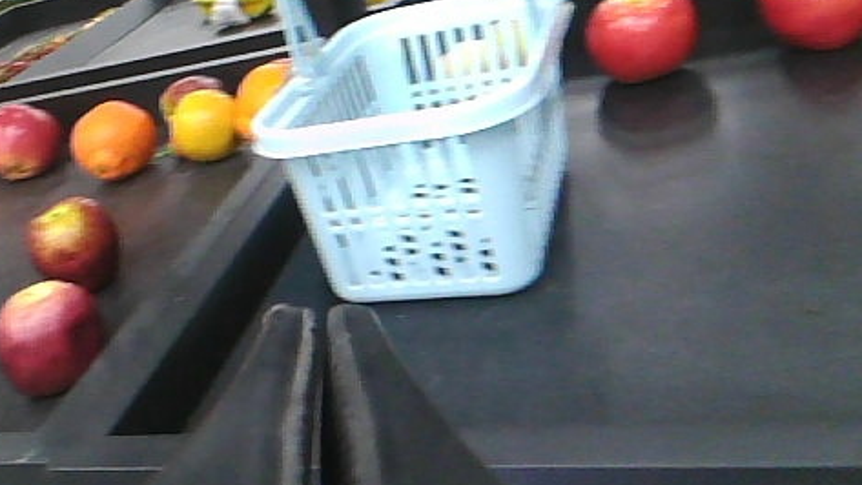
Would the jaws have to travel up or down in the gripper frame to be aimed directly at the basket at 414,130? down
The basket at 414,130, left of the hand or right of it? right
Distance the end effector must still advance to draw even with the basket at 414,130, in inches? 16.1
